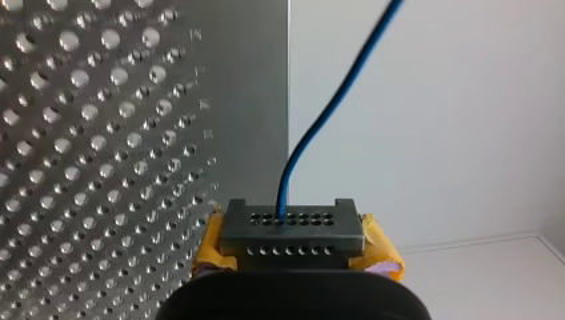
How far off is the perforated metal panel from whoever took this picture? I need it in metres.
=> Approximately 0.232 metres.
